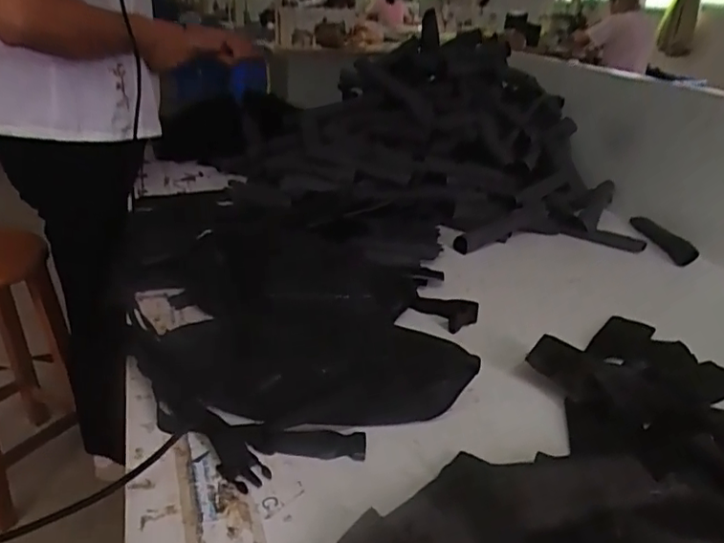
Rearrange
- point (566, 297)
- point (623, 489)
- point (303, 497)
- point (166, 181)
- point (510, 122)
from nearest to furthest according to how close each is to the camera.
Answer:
point (623, 489) → point (303, 497) → point (566, 297) → point (510, 122) → point (166, 181)

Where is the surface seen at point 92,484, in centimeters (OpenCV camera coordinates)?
(-69.0, 54.4, 144.9)

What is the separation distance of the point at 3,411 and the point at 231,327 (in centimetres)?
144.6

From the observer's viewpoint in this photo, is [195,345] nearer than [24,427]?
Yes

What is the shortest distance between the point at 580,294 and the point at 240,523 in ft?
1.948

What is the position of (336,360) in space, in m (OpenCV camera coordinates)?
(-0.024, 0.081, 0.516)

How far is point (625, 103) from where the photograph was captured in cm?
107.0

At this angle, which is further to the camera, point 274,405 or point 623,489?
point 274,405

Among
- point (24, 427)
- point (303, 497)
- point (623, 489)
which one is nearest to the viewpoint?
point (623, 489)

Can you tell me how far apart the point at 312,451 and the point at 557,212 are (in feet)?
2.227

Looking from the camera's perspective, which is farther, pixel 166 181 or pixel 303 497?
pixel 166 181

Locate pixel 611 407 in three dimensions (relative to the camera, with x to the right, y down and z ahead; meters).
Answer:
(0.236, 0.129, 0.537)

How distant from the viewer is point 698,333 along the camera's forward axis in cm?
73.8

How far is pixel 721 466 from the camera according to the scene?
0.448 m

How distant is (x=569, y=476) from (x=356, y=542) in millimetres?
170

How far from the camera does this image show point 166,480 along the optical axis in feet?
1.507

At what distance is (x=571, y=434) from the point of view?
0.546 metres

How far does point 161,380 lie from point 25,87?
623mm

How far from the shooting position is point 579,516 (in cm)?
38.8

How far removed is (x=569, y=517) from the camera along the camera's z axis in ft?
1.278

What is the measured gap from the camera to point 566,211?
1.001m

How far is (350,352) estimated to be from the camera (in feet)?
1.692

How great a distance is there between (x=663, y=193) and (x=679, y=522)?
30.46 inches
